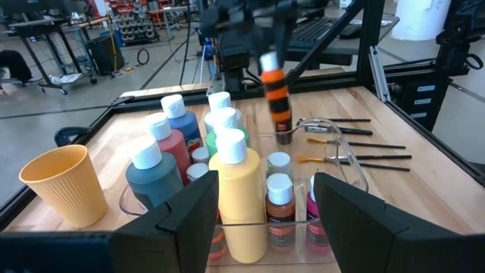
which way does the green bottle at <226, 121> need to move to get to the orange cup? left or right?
Left
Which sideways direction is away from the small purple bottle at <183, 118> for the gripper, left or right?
Right
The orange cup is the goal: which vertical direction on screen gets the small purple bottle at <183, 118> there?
Down
